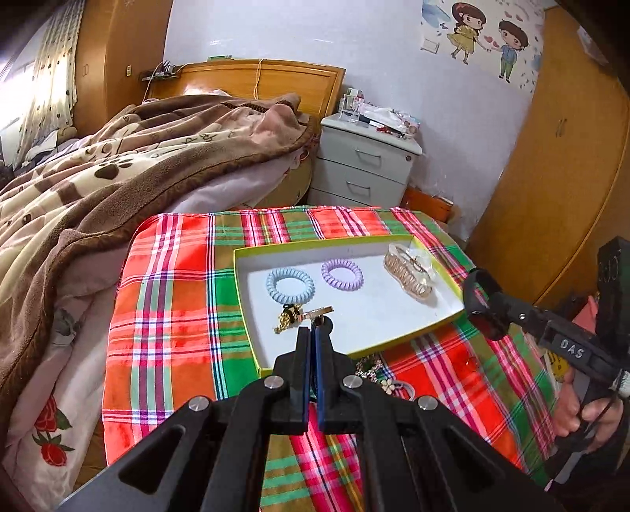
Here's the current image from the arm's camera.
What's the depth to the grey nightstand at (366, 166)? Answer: 34.5 inches
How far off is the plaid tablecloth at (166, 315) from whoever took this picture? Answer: 8.8 inches
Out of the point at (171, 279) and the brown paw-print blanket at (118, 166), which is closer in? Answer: the point at (171, 279)
